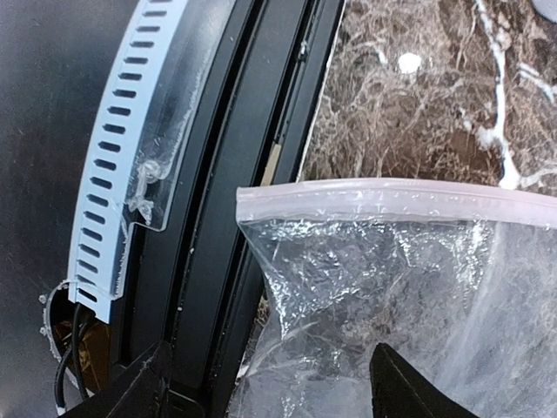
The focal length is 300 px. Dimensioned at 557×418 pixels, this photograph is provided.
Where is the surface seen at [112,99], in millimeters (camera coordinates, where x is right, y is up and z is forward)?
(-95, 66, 154)

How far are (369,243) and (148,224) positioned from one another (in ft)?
0.37

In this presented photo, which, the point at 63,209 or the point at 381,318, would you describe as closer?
the point at 381,318

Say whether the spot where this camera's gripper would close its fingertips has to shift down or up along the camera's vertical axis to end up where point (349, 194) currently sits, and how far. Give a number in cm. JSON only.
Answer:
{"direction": "up", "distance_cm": 5.9}

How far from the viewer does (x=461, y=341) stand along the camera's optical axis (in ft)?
0.43

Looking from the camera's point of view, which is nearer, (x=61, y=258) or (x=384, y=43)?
(x=384, y=43)

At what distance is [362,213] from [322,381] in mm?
95

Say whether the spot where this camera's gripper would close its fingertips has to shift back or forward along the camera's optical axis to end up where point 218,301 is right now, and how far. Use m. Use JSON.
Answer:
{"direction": "forward", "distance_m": 0.059}

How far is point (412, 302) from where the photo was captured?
13.6 cm

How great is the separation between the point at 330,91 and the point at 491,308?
14.6 cm

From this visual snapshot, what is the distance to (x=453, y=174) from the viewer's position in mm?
129

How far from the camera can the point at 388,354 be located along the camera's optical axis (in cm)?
8.3

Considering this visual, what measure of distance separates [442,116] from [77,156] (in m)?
0.21

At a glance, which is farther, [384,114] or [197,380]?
[197,380]

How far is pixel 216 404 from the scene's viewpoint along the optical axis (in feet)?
0.52

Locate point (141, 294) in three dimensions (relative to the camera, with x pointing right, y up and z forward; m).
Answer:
(-0.076, -0.050, 0.160)

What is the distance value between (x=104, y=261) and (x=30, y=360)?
6.27 inches

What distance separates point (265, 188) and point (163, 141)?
0.06 metres

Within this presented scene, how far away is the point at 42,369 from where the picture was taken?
18.2 cm

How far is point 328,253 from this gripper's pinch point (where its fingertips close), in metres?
0.06

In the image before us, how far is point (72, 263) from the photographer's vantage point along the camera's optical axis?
0.542 feet

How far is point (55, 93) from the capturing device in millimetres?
162

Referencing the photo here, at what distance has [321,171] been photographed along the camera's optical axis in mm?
140

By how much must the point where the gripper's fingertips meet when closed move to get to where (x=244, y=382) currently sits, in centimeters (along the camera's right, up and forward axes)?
(-1.6, -4.8, 6.0)

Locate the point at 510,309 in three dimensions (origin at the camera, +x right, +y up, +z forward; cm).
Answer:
(13.7, -5.7, 12.6)
